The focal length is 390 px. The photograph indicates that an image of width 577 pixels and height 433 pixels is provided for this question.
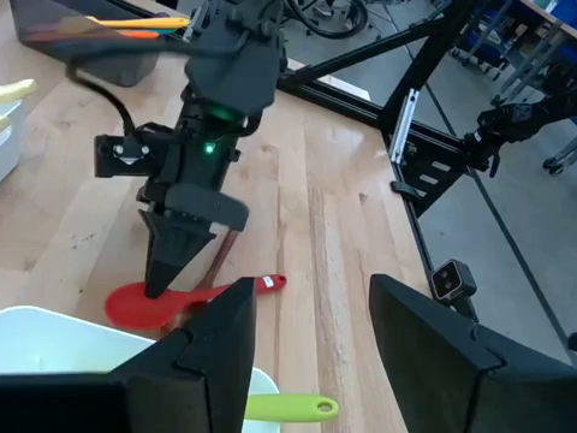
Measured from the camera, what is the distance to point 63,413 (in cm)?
3.5

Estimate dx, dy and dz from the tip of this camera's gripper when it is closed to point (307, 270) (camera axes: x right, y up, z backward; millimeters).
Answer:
(16, -44, -358)

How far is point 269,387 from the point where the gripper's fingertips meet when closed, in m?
0.186

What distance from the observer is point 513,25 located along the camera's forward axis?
172.38 inches

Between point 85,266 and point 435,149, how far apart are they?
0.746 m

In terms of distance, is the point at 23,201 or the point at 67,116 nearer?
the point at 23,201

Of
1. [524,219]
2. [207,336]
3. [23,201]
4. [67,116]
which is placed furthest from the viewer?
[524,219]

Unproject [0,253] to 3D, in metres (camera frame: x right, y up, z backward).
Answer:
(-0.253, -0.032, -0.329)

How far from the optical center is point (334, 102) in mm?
792

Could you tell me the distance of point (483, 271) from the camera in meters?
2.092

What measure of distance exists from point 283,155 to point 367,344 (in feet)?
1.035

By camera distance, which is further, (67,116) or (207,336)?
(67,116)

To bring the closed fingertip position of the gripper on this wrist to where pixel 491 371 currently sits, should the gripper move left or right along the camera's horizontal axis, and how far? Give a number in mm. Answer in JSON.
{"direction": "right", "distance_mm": 24}

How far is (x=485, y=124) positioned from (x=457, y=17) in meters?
0.267

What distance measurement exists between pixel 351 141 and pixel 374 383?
1.520 ft

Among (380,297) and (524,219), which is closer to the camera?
(380,297)

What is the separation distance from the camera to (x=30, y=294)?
31.6 centimetres

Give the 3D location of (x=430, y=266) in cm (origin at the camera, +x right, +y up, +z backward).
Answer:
(20.5, -7.2, -57.0)

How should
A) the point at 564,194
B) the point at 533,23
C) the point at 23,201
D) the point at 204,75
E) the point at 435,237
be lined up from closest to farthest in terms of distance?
the point at 204,75 < the point at 23,201 < the point at 435,237 < the point at 564,194 < the point at 533,23

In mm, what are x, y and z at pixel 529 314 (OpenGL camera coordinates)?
(1214, -495, -1991)

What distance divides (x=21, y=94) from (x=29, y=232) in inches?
5.07

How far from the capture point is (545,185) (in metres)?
3.273

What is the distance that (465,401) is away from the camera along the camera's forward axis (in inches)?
2.43

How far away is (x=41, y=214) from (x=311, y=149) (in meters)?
0.420

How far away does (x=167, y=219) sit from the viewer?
0.302 m

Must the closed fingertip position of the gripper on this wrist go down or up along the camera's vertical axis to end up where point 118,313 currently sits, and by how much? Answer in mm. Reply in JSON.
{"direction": "down", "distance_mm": 60}

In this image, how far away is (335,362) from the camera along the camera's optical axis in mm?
397
